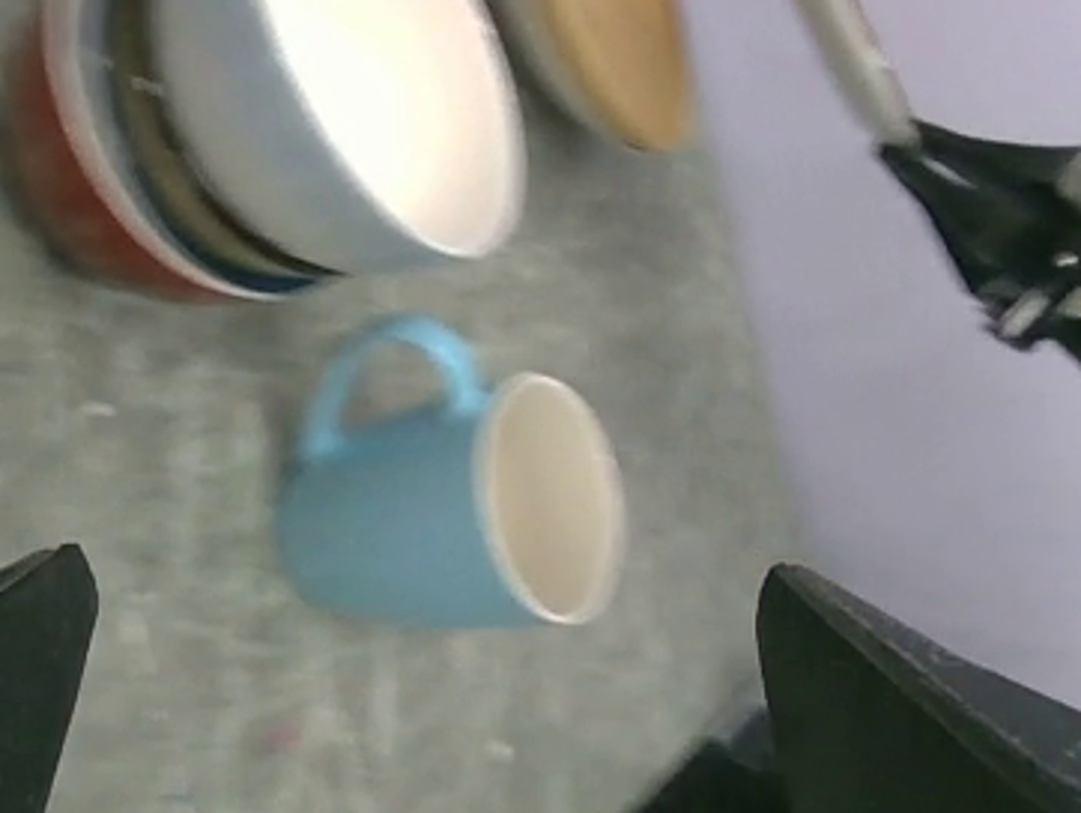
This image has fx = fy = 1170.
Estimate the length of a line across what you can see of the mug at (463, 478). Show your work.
Actual size ≈ 11.8 cm
Edge pixels: (294, 455), (623, 500)
Size in the image = sqrt((623 - 294)^2 + (500 - 455)^2) = 332 px
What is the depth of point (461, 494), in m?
0.36
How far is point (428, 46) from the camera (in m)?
0.34
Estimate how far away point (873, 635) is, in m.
0.11
